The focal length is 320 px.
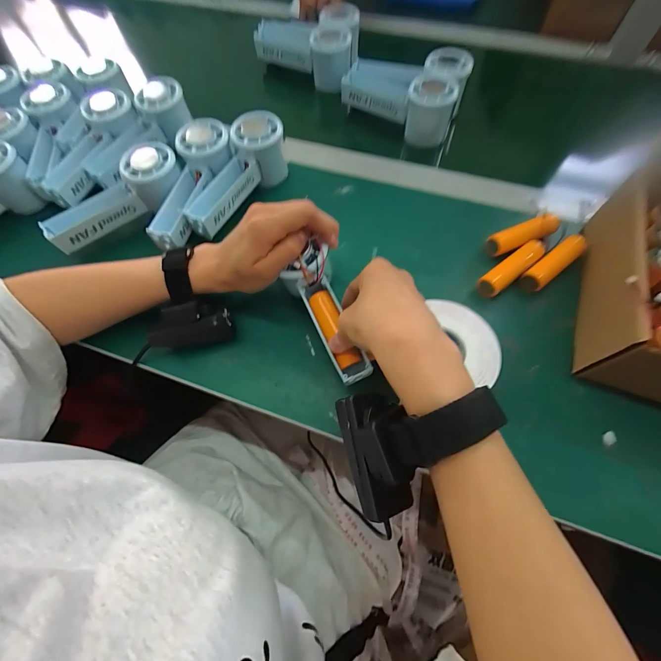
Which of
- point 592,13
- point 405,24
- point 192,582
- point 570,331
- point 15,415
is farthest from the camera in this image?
point 405,24

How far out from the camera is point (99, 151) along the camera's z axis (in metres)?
0.38

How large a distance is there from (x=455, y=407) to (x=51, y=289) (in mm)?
340

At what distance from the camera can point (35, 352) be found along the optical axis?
27.5 centimetres

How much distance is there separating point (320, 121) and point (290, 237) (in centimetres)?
39.0

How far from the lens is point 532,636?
0.422 feet

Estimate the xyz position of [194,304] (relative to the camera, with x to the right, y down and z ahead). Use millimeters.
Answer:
(-118, -23, 278)

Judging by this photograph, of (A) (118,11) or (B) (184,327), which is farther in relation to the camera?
(A) (118,11)

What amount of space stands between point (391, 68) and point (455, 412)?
19.27 inches

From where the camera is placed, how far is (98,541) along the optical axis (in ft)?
0.54

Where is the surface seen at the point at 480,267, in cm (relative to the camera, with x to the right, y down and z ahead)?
(15.5, -6.5, 33.2)

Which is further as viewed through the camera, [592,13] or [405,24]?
[405,24]

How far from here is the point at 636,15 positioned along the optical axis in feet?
1.48

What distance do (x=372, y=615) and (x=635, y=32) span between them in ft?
2.87

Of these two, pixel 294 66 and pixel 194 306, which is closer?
pixel 194 306

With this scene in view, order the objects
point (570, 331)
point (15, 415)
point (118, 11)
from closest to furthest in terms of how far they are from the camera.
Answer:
1. point (15, 415)
2. point (570, 331)
3. point (118, 11)

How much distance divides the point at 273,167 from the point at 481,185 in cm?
24.8

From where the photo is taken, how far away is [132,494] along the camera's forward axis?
0.606ft

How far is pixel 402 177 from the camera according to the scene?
41.1 centimetres

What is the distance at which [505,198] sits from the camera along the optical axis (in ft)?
1.22

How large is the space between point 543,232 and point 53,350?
0.48 metres

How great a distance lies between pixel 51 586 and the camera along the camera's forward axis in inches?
5.03

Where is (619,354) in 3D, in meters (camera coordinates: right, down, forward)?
(0.212, 0.018, 0.235)
